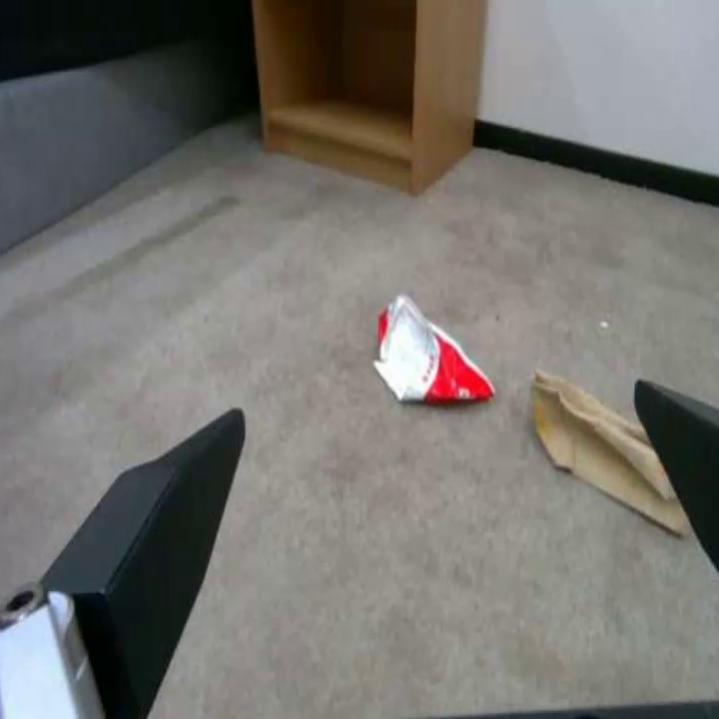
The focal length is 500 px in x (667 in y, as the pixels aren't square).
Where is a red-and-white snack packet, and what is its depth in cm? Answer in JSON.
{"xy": [427, 358], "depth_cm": 58.2}
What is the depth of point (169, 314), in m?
0.69
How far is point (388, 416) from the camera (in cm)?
56.8
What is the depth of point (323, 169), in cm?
109.0
